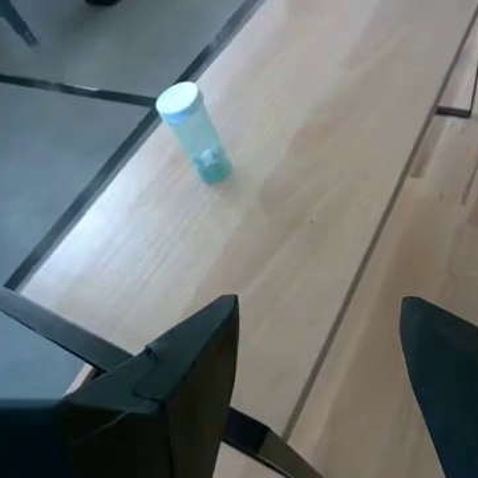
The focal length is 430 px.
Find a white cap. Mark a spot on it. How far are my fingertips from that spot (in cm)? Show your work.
Where the fingertips would meet: at (328, 317), depth ≈ 11.0 cm
White cap: at (181, 98), depth ≈ 24.3 cm
Forward = object depth − fingertip depth = 24.3 − 11.0 = 13.3 cm
Right of the fingertips ≈ -7.1 cm
Down from the fingertips ≈ -10.0 cm
Distance = √(forward² + right² + down²) = √(13.3² + (-7.1)² + (-10.0)²) = 18.1 cm
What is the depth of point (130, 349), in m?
0.23
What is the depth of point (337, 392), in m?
0.34
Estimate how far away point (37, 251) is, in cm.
173.8
